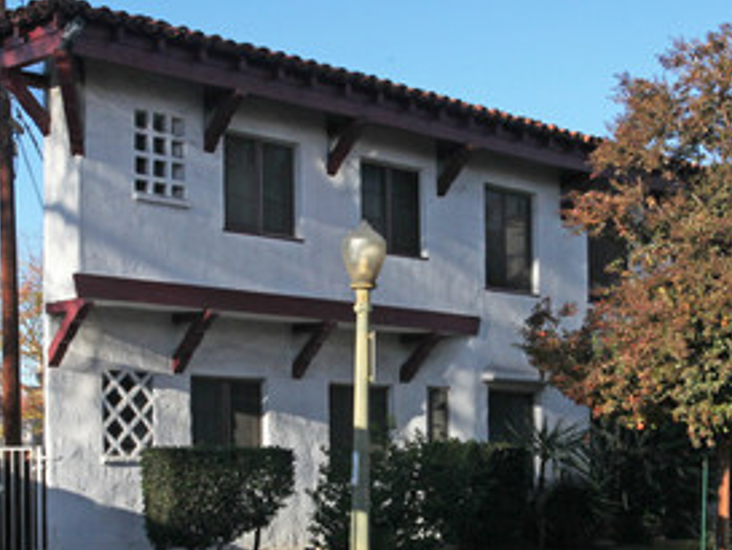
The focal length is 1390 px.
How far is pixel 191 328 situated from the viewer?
1795 centimetres

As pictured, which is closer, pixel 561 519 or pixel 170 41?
pixel 170 41

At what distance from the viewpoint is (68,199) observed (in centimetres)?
1716

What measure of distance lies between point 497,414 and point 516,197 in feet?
11.9

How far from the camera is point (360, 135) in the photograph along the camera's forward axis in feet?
66.5

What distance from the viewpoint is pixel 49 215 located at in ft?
57.5

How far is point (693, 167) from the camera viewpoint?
17201 millimetres

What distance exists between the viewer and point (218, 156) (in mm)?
18636

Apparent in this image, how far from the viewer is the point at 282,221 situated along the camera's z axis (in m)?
19.6

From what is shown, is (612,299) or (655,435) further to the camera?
(655,435)

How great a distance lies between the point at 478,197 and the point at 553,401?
12.4 ft

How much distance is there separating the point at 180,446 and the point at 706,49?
798 centimetres

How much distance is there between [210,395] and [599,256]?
8.86 m

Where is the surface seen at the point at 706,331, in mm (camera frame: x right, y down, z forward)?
(3902, 642, 15737)

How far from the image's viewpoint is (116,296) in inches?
668

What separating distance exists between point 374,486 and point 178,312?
3.39 meters

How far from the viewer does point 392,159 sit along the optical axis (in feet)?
68.5

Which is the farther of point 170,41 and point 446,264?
point 446,264

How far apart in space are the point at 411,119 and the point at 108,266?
5502 millimetres

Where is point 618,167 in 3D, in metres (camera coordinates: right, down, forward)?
(3.19, -1.36, 17.53)

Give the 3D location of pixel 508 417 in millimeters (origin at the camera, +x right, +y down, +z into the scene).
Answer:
(2350, 2347, 22804)
